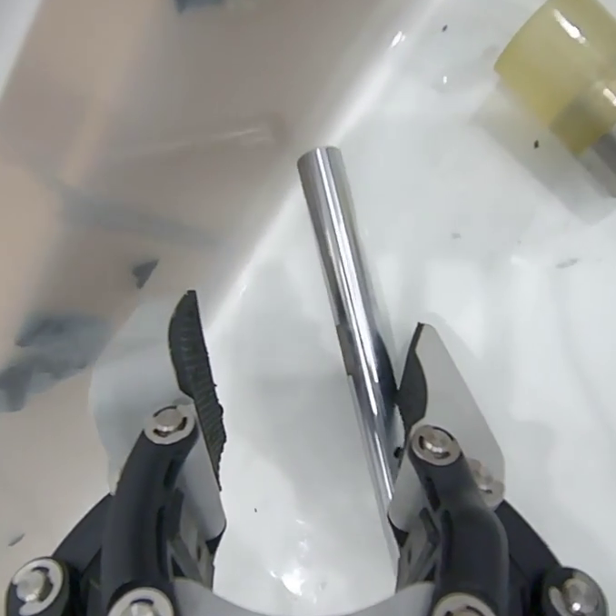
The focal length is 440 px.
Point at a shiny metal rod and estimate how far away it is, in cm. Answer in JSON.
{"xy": [343, 288], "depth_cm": 12.9}
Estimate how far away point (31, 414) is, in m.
0.114
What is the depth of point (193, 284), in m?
0.144
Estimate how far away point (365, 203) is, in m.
0.134
